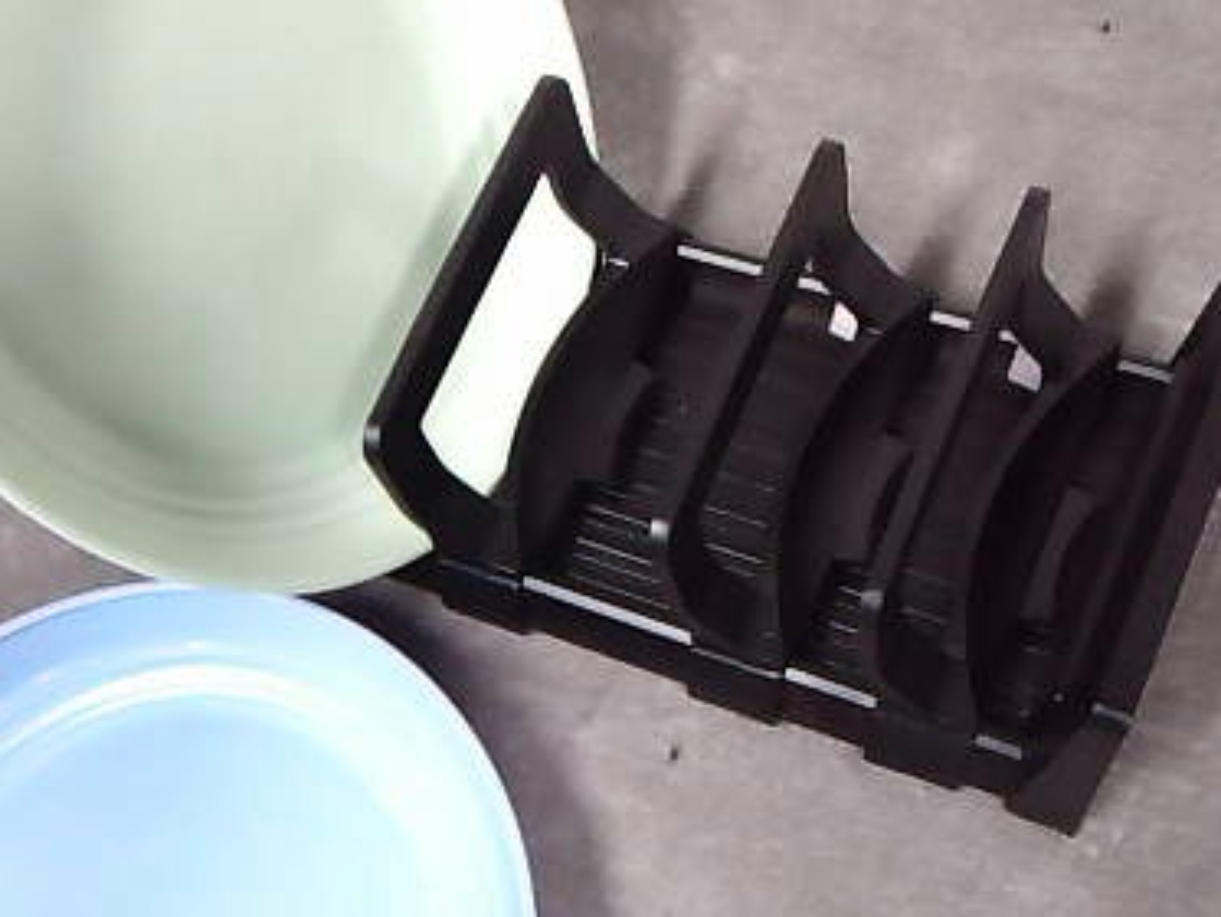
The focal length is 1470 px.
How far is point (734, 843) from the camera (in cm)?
36.0
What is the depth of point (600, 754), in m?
0.37
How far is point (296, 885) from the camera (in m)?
0.37
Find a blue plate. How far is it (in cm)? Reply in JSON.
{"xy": [152, 804], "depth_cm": 38.1}
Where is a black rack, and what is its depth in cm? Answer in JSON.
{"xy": [852, 483], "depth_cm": 36.9}
